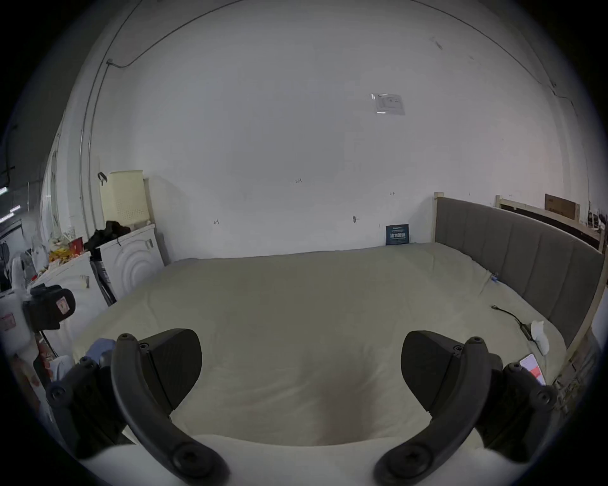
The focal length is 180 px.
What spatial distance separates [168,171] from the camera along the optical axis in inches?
44.36

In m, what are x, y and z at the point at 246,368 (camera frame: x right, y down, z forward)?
(-0.150, 0.326, 0.382)

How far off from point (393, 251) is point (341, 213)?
0.414 metres

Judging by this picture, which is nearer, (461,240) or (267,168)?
(461,240)

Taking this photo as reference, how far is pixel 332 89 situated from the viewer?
2.933 feet

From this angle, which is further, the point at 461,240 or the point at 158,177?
the point at 158,177

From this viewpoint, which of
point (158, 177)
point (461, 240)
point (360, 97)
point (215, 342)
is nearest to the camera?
point (215, 342)

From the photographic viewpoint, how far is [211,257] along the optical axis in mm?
1317

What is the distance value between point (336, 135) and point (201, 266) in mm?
1232

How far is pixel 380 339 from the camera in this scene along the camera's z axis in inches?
16.80

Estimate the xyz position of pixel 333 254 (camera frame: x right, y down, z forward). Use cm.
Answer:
(17.8, 6.6, 108.8)

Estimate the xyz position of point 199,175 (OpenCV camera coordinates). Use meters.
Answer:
(-0.775, -0.502, 1.129)

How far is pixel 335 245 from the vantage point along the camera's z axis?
47.54 inches

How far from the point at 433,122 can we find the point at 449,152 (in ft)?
0.827

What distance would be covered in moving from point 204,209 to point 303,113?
3.203 ft

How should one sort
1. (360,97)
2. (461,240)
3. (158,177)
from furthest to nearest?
(158,177), (360,97), (461,240)

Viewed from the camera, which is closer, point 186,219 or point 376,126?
point 376,126

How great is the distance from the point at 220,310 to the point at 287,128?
109.6cm

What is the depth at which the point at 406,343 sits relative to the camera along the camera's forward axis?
8.6 centimetres

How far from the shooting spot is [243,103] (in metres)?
0.954

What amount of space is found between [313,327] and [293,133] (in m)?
1.083

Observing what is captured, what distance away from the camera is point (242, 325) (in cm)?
54.5

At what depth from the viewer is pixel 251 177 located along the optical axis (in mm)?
1115
